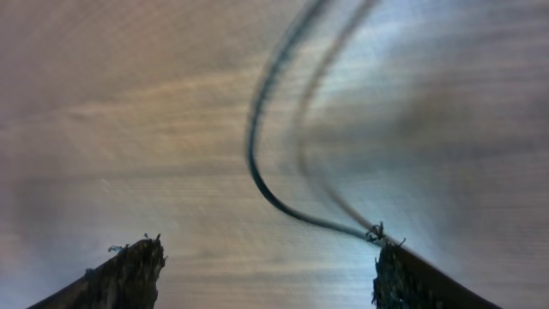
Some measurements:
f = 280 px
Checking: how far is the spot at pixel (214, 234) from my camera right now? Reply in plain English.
That's 26.0 cm.

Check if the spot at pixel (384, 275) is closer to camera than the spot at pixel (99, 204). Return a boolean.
true

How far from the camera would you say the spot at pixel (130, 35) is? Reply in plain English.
Looks like 22.9 cm.

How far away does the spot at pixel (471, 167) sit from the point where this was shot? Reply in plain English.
It's roughly 15.9 cm from the lens.

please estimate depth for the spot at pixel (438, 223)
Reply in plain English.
I'd say 17.6 cm.

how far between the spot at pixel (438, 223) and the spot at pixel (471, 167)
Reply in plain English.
It comes to 4.1 cm.

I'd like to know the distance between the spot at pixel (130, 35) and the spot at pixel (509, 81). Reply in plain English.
Approximately 26.2 cm.

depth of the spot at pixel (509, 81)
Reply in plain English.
About 14.1 cm.

